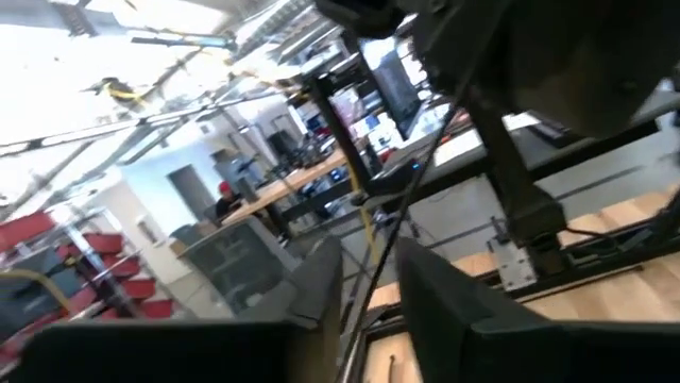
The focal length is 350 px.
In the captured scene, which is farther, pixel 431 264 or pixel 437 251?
pixel 437 251

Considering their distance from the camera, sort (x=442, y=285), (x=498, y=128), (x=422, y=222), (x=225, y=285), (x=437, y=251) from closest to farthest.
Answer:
(x=442, y=285)
(x=498, y=128)
(x=225, y=285)
(x=437, y=251)
(x=422, y=222)

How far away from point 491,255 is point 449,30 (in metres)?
0.681

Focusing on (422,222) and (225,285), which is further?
(422,222)

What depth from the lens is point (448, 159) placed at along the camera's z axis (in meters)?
0.961

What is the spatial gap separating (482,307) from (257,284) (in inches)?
66.95

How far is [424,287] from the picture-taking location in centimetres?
7.5

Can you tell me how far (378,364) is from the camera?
0.616 meters

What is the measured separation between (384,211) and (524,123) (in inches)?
20.51

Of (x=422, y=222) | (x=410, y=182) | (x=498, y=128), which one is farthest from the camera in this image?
(x=422, y=222)

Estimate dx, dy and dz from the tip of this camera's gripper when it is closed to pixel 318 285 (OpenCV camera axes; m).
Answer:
(-0.015, 0.000, -0.038)

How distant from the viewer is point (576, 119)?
4.28 inches

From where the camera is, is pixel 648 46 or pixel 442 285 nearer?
pixel 442 285

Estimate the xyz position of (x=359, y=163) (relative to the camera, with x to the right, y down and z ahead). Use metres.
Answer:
(0.050, -0.092, 1.013)

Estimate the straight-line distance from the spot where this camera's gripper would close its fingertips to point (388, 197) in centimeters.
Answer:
88.0

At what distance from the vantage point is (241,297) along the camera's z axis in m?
1.685

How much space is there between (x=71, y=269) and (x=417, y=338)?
2.912m

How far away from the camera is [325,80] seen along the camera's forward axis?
99.1 centimetres

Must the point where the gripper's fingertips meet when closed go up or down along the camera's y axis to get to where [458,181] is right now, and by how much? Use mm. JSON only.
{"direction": "up", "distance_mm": 54}

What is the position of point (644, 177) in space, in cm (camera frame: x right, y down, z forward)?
(176.2, -10.3, 198.8)

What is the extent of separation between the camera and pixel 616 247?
1.734ft

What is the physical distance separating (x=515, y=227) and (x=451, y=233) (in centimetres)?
222.8

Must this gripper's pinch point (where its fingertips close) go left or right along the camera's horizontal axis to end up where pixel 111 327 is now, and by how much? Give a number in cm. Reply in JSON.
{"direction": "left", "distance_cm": 3.4}

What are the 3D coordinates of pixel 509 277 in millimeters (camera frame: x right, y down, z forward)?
(292, 144, 600)

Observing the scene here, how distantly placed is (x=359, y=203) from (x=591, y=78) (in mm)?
966

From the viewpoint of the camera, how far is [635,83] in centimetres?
9.9

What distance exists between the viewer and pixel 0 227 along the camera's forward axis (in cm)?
296.5
